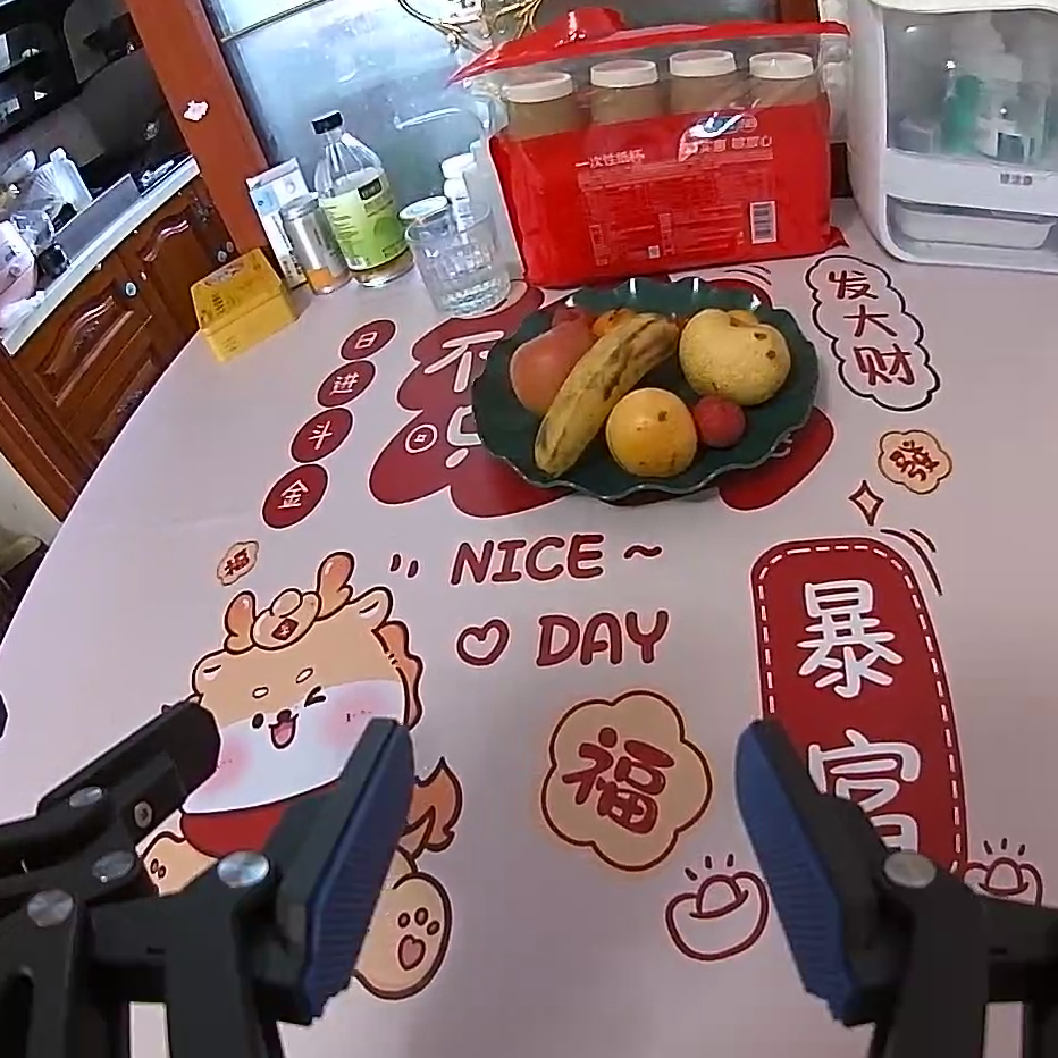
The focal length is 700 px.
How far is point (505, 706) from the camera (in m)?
0.352
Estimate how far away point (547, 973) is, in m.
0.264
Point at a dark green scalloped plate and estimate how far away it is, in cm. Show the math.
Pixel: (504, 423)
Edges: (471, 405), (817, 372)
Apparent span = √((817 − 471)² + (405 − 372)²) = 348 px
Physical span ≈ 23.7 cm
Depth = focal length × physical span ÷ apparent span = 700 × 23.7 ÷ 348 = 47.7 cm
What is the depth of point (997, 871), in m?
0.246
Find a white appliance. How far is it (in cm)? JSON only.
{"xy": [990, 65], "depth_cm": 38.2}
